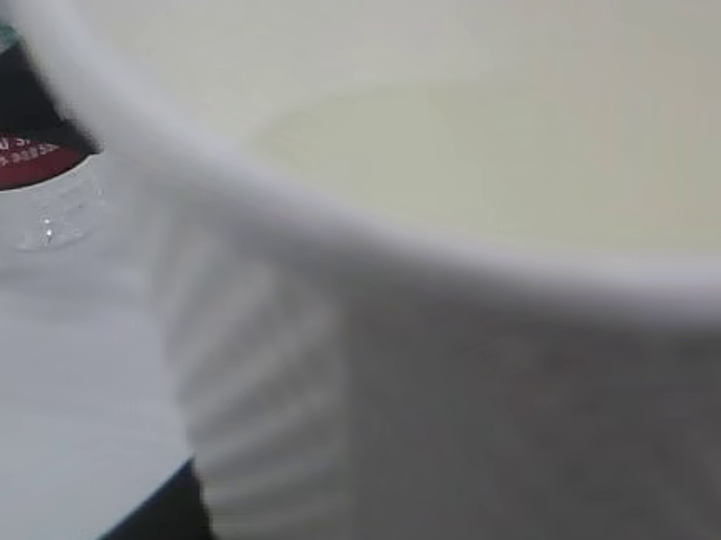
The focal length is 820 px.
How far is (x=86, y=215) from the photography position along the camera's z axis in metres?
0.418

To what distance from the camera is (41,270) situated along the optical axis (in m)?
0.400

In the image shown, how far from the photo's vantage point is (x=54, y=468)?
1.007 feet

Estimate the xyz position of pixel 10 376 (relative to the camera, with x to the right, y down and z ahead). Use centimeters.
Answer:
(-13.9, 4.2, 34.5)

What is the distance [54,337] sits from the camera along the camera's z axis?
364 millimetres

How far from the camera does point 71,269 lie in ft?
1.319

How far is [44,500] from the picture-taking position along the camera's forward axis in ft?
0.970

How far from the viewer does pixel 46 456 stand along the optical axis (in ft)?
1.021

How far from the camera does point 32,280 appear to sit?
0.395 metres

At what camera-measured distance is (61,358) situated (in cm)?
35.4
